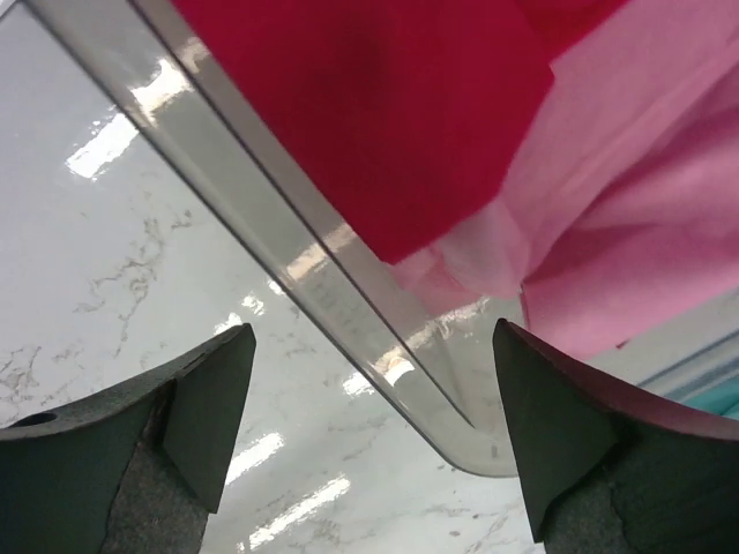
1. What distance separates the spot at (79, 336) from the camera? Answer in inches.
8.8
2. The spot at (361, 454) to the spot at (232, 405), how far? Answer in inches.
7.7
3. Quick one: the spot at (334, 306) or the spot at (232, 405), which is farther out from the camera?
spot at (334, 306)
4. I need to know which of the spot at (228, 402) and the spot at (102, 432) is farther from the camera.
spot at (228, 402)
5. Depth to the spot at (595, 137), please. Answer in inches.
6.8
